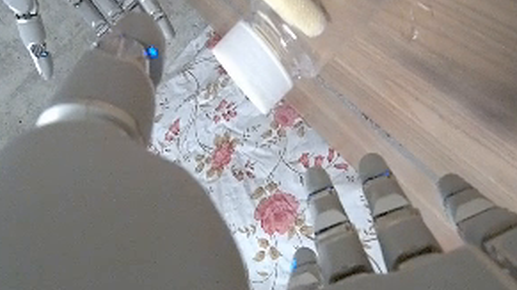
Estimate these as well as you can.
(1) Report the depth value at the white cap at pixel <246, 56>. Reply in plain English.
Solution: The depth of the white cap at pixel <246, 56> is 17.1 cm.
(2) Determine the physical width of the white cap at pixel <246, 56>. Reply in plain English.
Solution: The breadth of the white cap at pixel <246, 56> is about 2.1 cm.
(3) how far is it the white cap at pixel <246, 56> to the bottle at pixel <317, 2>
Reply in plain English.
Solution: The segment joining the white cap at pixel <246, 56> and the bottle at pixel <317, 2> has a length of 3.6 cm.
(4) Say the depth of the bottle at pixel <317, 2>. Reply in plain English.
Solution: The bottle at pixel <317, 2> appears at a camera distance of 16.6 cm.
